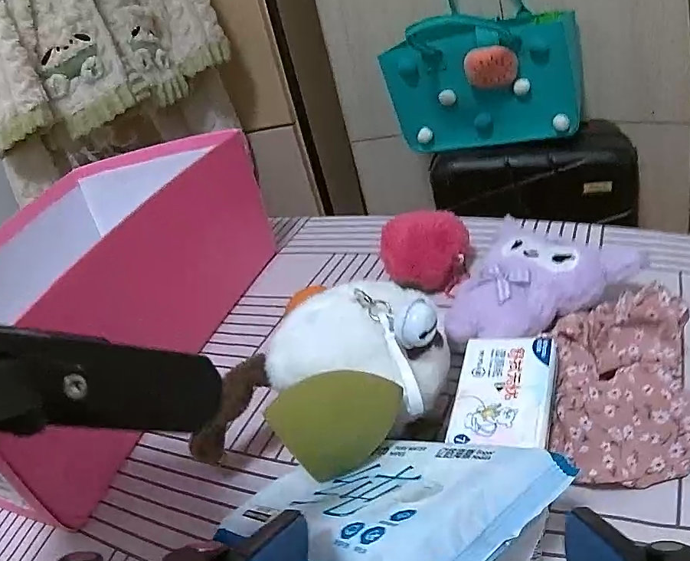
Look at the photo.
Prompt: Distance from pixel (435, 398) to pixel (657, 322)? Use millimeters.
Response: 108 mm.

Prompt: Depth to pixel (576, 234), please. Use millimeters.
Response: 390 mm.

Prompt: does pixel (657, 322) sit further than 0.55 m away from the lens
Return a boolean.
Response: False

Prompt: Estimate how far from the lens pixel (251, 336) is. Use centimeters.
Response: 37.8 cm.

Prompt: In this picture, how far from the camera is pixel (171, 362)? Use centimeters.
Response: 12.1 cm.

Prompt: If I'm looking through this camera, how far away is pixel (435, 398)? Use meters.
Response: 0.246 m.

